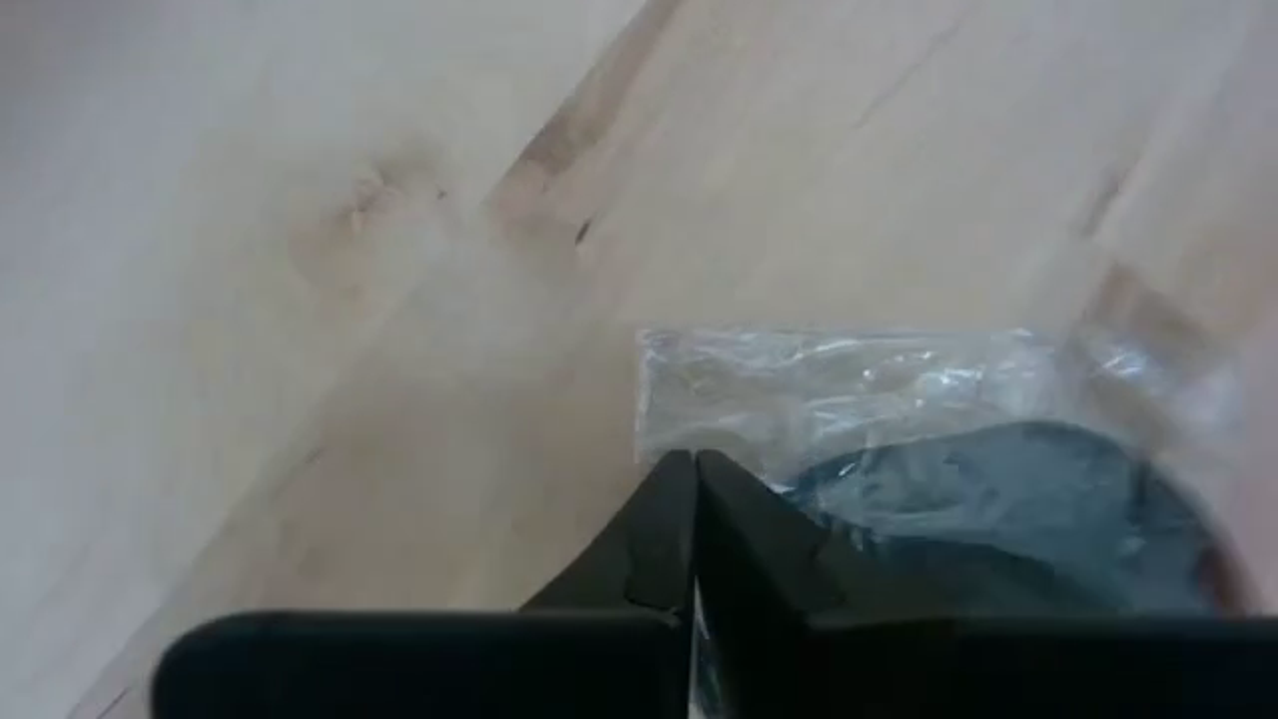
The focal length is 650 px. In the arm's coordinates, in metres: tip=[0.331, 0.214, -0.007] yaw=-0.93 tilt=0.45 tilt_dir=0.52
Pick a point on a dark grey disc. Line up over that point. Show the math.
Dark grey disc: at (999, 498)
Spot straight below the gripper: (702, 478)
Offset right in the picture ≈ 0.054 m
Offset up in the picture ≈ -0.004 m
Picture right, in the arm's axes = (cos(yaw), sin(yaw)) = (cos(-0.93), sin(-0.93)) = (0.598, -0.802)
Picture up, in the arm's axes = (-sin(yaw), cos(yaw)) = (0.802, 0.598)
Move = offset right × picture right + offset up × picture up = 0.054 × (0.598, -0.802) + (-0.004) × (0.802, 0.598) = (0.029, -0.046) m
New position = tip + move = (0.331, 0.214) + (0.029, -0.046) = (0.360, 0.168) m
Distance to move = √(0.029² + (-0.046)²) = 0.054 m
Lined up before moving (within 0.02 m)? 0.054 ≥ 0.02, so no
